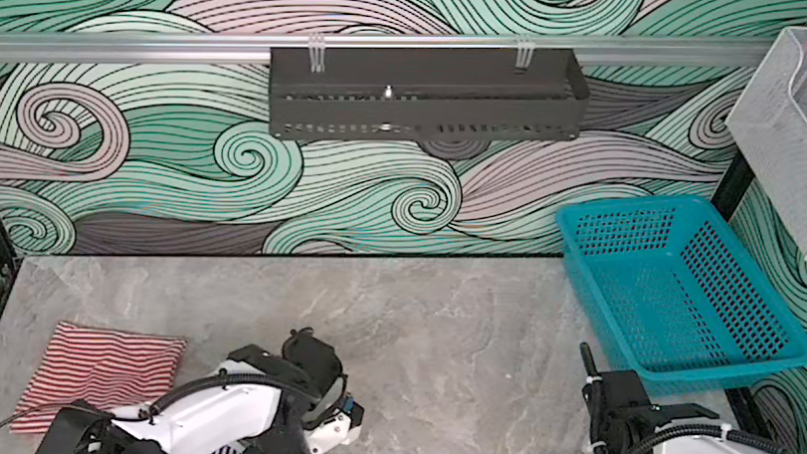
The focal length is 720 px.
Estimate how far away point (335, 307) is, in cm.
116.7
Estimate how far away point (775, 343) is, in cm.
102.7
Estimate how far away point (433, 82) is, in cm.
97.0
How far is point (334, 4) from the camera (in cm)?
92.6
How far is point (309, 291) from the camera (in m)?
1.195
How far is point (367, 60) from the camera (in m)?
0.953
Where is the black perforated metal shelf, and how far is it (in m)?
(328, 93), 0.970 m
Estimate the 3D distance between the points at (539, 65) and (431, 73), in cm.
14.3
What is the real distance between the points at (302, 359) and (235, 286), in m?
0.428
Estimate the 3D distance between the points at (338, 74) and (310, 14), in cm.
8.4
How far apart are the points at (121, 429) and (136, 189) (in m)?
0.717
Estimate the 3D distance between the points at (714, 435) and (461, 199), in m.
0.670
